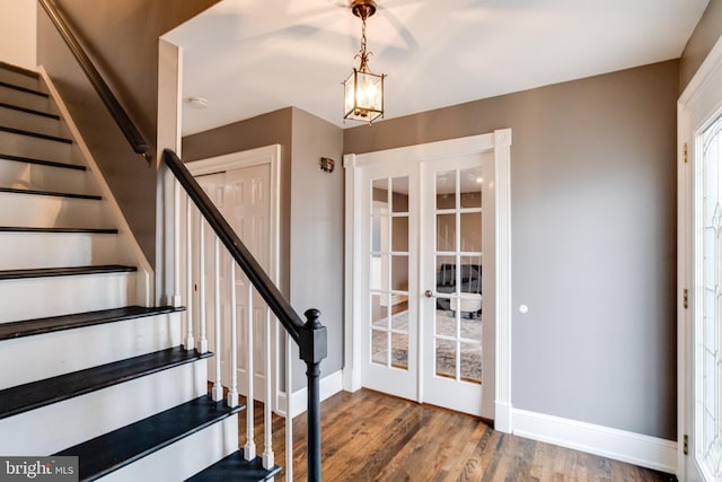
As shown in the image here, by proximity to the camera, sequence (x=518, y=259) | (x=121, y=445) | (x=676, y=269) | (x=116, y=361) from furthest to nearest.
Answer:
(x=518, y=259) → (x=676, y=269) → (x=116, y=361) → (x=121, y=445)

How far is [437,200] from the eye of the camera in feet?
9.70

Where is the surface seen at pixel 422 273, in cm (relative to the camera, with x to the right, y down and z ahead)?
(52, 28, 300)

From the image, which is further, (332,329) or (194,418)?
(332,329)

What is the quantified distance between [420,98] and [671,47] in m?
1.46

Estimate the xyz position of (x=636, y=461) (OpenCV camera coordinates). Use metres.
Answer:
(1.68, 1.34, 2.17)

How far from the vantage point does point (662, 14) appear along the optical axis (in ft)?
5.53

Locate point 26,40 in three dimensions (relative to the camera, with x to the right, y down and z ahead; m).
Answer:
(-2.92, -1.75, 3.11)

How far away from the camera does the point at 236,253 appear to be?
4.84 ft

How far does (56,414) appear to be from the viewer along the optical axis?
1.22 meters

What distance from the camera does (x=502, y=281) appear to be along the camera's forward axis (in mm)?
2572

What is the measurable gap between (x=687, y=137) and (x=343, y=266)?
2.52 m

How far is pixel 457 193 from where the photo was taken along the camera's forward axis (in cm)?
285

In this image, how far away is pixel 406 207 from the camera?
311cm

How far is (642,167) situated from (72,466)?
307cm

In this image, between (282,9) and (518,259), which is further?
(518,259)

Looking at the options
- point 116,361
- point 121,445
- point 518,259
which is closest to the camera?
point 121,445

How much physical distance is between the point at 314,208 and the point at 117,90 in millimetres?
1522

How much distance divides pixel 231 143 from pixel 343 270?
1.52m

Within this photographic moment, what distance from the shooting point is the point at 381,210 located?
3.20 m

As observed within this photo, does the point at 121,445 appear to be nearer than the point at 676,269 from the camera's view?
Yes

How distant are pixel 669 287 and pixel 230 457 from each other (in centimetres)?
254

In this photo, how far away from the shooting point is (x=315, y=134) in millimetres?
3047
